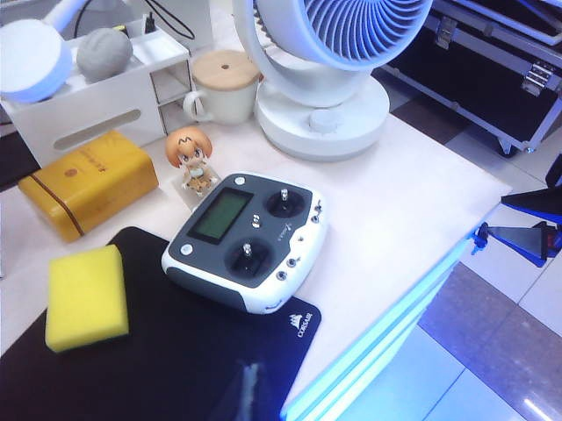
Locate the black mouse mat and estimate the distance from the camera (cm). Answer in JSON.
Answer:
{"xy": [159, 369], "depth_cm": 39.6}

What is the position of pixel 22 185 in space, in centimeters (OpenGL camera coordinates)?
(-31.4, 3.1, -47.2)

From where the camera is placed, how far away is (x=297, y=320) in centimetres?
43.4

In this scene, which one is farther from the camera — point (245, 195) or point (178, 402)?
point (245, 195)

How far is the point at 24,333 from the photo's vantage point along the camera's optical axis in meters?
0.414

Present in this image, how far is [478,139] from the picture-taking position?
185.4cm

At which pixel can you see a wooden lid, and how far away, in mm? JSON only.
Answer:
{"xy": [224, 88], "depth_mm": 580}

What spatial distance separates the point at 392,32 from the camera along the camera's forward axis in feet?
1.594

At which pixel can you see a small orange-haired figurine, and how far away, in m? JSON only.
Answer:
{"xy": [191, 157], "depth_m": 0.489}

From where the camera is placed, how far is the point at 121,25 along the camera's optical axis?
59.2 centimetres

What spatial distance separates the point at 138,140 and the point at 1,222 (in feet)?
0.669

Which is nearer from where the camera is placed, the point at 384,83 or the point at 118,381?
the point at 118,381

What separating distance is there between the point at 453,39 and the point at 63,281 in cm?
173.3

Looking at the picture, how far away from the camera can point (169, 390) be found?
0.384 metres

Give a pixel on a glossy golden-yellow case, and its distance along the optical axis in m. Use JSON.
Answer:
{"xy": [83, 180], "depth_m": 0.476}

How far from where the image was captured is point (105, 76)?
504 mm

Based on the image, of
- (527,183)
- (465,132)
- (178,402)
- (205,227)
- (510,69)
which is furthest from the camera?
(465,132)

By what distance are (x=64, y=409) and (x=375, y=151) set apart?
50.5 cm

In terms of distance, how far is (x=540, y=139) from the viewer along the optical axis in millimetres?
1595

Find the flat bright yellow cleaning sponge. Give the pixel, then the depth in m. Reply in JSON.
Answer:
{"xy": [84, 297], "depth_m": 0.408}

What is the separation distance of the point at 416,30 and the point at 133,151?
0.385 m

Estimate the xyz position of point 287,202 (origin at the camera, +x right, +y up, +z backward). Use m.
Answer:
(-0.001, 0.011, -0.474)
